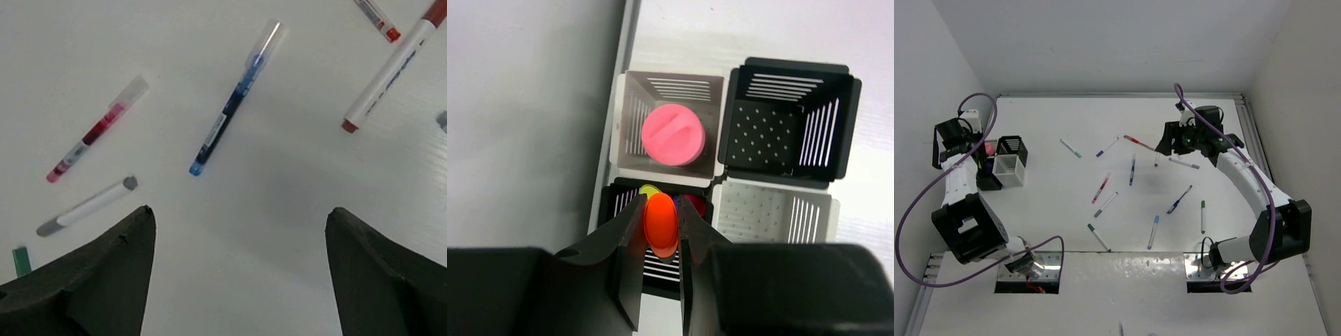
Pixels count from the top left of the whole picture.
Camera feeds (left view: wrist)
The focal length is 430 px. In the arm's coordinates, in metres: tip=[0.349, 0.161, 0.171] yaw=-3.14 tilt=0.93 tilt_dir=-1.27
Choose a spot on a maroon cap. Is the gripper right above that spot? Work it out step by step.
Maroon cap: pixel (445, 4)
Going straight down, the gripper lands at: (332, 186)
Gap right in the picture ≈ 0.079 m
Gap up in the picture ≈ 0.125 m
Picture right, in the arm's axes = (cos(yaw), sin(yaw)) = (cos(-3.14), sin(-3.14)) = (-1.000, -0.002)
Picture up, in the arm's axes = (-sin(yaw), cos(yaw)) = (0.002, -1.000)
Move = gap right × picture right + gap up × picture up = 0.079 × (-1.000, -0.002) + 0.125 × (0.002, -1.000) = (-0.079, -0.125) m
New position = tip + move = (0.349, 0.161) + (-0.079, -0.125) = (0.270, 0.036) m
Distance to move = √((-0.079)² + (-0.125)²) = 0.148 m
Lined up (within 0.02 m)? 0.148 ≥ 0.02, so no
